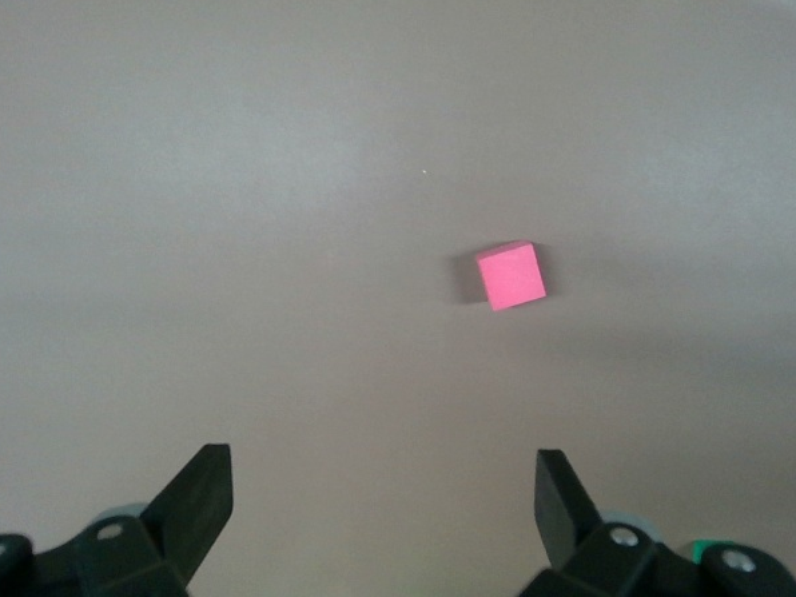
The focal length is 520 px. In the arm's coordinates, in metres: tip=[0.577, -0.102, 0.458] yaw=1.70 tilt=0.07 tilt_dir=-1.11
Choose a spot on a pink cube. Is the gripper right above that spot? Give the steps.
Pink cube: pixel (509, 269)
Spot straight below the gripper: (433, 291)
Offset right in the picture ≈ 0.084 m
Offset up in the picture ≈ 0.029 m
Picture right, in the arm's axes = (cos(yaw), sin(yaw)) = (cos(1.70), sin(1.70)) = (-0.129, 0.992)
Picture up, in the arm's axes = (-sin(yaw), cos(yaw)) = (-0.992, -0.129)
Move = offset right · picture right + offset up · picture up = 0.084 · (-0.129, 0.992) + 0.029 · (-0.992, -0.129) = (-0.040, 0.080) m
Goal = tip + move = (0.577, -0.102) + (-0.040, 0.080) = (0.537, -0.022) m
Distance to move = √((-0.040)² + 0.080²) = 0.089 m
Lined up (within 0.02 m)? 0.089 ≥ 0.02, so no
